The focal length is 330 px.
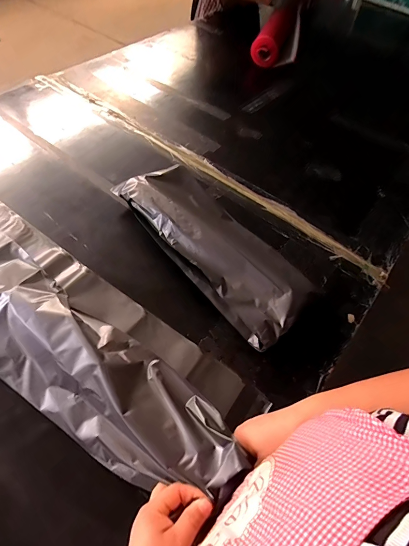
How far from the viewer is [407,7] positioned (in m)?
1.421

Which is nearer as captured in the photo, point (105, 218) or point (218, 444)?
point (218, 444)

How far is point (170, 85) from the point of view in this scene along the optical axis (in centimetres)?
107.9

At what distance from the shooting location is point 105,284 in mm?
623

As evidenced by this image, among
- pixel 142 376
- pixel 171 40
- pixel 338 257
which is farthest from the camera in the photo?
pixel 171 40

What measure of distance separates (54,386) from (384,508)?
45.0 cm

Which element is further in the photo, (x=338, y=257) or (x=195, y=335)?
(x=338, y=257)

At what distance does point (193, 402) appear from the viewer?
46.0cm

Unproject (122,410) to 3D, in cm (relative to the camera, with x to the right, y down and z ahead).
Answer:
(-11.1, 18.6, 44.0)

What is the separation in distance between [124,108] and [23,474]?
0.940m

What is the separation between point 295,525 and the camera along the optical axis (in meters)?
0.233

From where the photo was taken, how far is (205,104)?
1.012 metres

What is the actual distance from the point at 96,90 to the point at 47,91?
147 mm

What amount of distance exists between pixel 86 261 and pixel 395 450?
582mm

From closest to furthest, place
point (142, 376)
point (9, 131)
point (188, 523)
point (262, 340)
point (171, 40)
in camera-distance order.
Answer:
point (188, 523) → point (142, 376) → point (262, 340) → point (9, 131) → point (171, 40)

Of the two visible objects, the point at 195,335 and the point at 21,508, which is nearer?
the point at 21,508

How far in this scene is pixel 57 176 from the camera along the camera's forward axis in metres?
0.781

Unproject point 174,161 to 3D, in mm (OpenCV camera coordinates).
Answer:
(-77, -288, 843)

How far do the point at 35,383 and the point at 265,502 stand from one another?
0.391m

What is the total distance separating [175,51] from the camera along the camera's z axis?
1167 mm

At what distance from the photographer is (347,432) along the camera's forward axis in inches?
11.04

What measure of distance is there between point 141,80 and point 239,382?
1028 millimetres

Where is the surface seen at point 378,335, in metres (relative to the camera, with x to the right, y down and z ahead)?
(0.801, 0.288, 1.497)
